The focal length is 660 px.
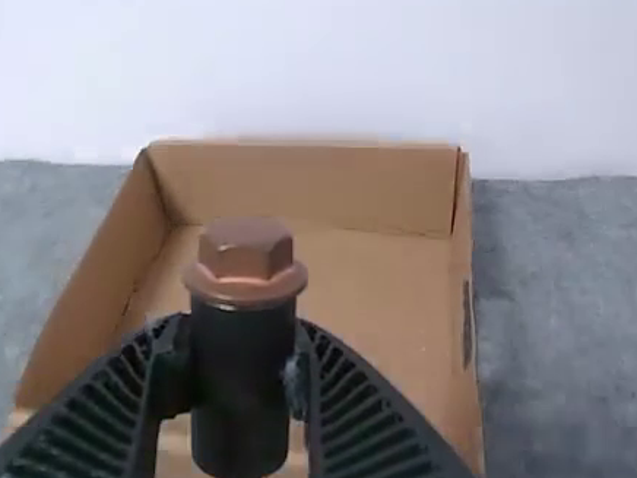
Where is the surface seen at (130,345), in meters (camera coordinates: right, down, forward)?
(-0.033, 0.019, 0.116)

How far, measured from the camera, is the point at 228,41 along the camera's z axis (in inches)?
16.21

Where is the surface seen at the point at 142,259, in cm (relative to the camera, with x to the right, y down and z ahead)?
(-10.6, 1.2, 39.3)

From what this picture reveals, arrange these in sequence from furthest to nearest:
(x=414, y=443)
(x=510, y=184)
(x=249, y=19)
(x=510, y=184), (x=249, y=19), (x=414, y=443)

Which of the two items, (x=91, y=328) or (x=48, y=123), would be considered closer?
(x=91, y=328)

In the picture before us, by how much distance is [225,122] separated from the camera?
0.456 m

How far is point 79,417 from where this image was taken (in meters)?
0.096

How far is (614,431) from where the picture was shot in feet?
1.047

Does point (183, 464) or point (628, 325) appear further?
point (628, 325)

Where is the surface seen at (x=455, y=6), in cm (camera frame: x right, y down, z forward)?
(7.8, -13.3, 37.8)

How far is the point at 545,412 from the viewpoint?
0.328 m

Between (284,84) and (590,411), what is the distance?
25.9cm

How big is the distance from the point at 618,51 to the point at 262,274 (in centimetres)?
34.3

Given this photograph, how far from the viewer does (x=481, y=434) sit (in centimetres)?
25.5

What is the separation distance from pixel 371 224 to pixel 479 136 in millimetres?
96

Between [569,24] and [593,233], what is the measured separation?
122mm

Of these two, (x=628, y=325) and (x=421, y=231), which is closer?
(x=628, y=325)

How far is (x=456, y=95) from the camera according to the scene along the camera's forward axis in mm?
419

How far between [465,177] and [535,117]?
0.099m

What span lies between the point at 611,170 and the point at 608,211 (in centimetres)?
4.2

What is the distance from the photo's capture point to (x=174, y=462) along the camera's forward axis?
0.261 m

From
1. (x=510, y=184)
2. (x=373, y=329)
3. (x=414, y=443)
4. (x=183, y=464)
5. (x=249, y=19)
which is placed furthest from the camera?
(x=510, y=184)

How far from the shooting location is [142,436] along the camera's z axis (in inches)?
3.79
